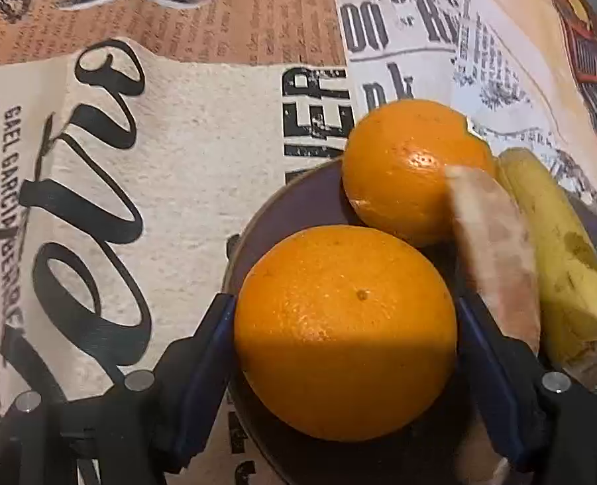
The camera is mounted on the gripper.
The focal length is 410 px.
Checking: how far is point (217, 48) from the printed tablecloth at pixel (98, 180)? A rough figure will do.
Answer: 0.12 metres
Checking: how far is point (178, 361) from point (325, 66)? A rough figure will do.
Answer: 0.21 metres
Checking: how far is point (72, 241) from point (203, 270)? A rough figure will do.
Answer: 0.06 metres
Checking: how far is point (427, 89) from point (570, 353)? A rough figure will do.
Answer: 0.18 metres
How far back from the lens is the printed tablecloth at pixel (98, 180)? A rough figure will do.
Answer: 0.18 metres
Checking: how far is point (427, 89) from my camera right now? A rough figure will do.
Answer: 0.23 metres
